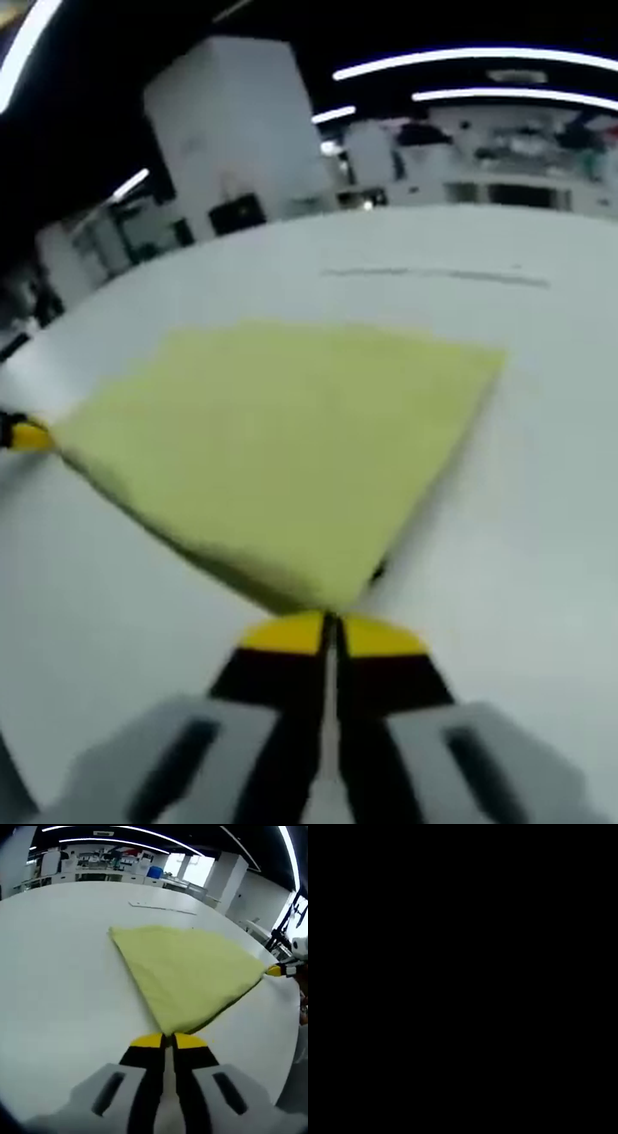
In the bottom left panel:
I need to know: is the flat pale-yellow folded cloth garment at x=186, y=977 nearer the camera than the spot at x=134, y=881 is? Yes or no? yes
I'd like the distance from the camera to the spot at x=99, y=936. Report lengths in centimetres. Around 22.3 centimeters.
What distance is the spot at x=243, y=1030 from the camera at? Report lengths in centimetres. The camera is 15.3 centimeters from the spot at x=243, y=1030.
